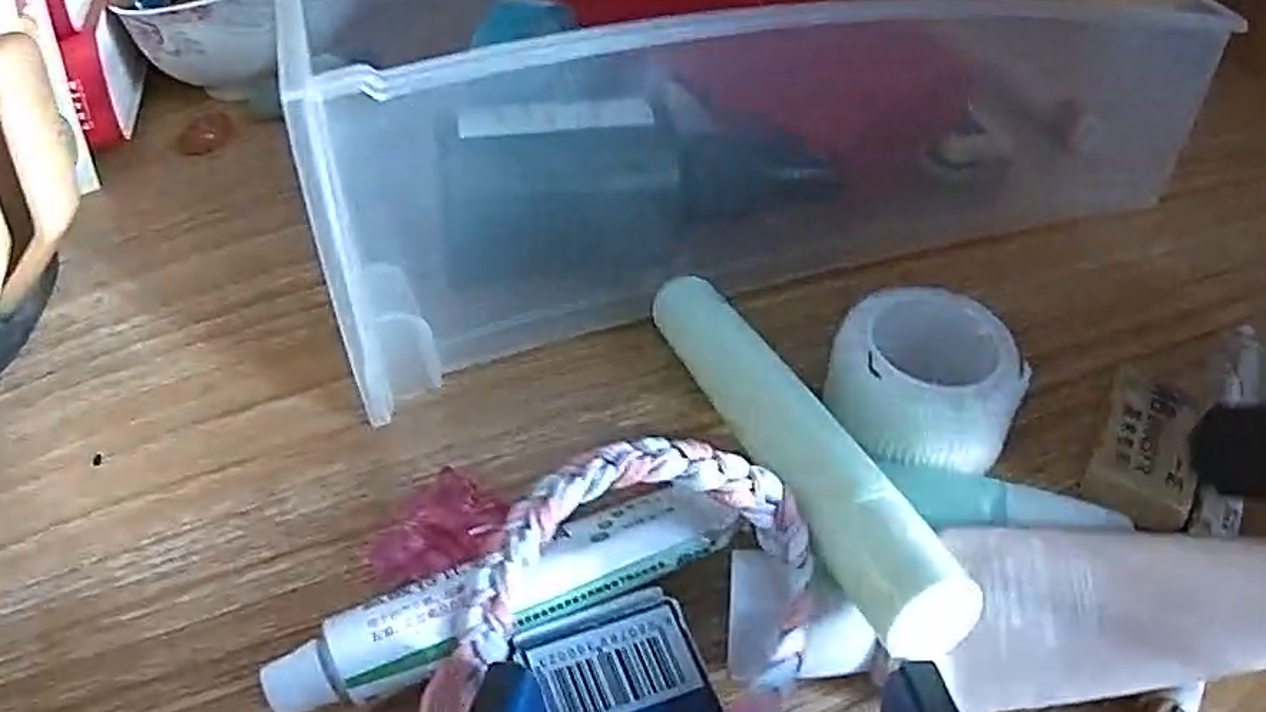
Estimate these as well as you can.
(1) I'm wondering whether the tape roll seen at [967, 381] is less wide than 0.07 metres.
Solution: yes
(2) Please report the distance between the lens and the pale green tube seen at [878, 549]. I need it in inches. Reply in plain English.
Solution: The pale green tube seen at [878, 549] appears at a camera distance of 4.7 inches.
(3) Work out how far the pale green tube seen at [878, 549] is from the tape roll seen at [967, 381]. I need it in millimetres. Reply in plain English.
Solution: A straight line from the pale green tube seen at [878, 549] to the tape roll seen at [967, 381] would be 68 millimetres long.
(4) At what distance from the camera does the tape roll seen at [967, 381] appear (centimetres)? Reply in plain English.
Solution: The tape roll seen at [967, 381] sits 17.5 centimetres from the camera.
